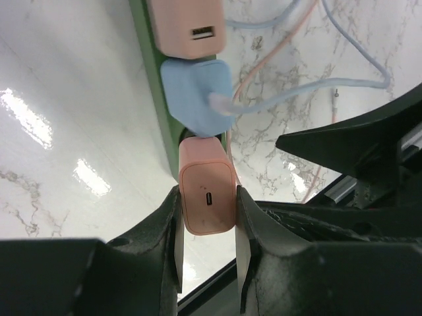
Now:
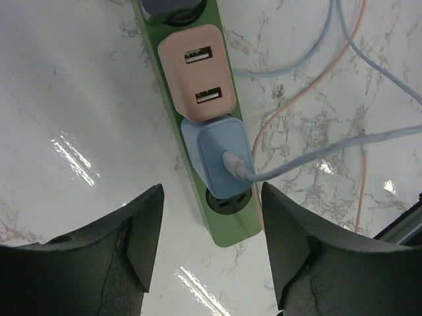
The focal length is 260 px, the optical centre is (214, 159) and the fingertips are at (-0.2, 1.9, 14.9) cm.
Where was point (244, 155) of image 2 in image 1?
[229, 97]
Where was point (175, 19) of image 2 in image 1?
out of view
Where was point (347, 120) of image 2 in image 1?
[316, 76]
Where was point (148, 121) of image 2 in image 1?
[122, 66]
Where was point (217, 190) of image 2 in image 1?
[200, 128]
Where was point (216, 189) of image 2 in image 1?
[199, 126]
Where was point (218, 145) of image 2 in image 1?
[205, 85]
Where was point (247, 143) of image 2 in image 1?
[231, 87]
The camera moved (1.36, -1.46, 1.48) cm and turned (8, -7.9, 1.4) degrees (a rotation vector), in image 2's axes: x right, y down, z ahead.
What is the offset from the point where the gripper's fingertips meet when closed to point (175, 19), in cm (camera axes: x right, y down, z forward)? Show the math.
In image 1: out of view, so can't triangulate
Depth ≈ 14.4 cm
Right of the camera = (x − centre x) × depth / focal length = (175 − 214) × 14.4 / 260 = -2.2 cm
Down from the camera = (y − centre y) × depth / focal length = (19 − 159) × 14.4 / 260 = -7.8 cm
Offset = (right, down, depth) − fingertips = (-2.2, -7.8, 14.4) − (-0.2, 1.9, 14.9) = (-2.0, -9.7, -0.5) cm
Between the fingers? no
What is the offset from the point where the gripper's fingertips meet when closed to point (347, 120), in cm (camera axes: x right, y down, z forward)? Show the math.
In image 1: (316, 76)
Lens distortion: small, but the shift is too small to rely on once the turn is undone
Depth ≈ 24.9 cm
Right of the camera ≈ 12.9 cm
Down from the camera ≈ -3.8 cm
Offset = (right, down, depth) − fingertips = (12.9, -3.8, 24.9) − (-0.2, 1.9, 14.9) = (13.1, -5.7, 10.0) cm
Between the fingers? no
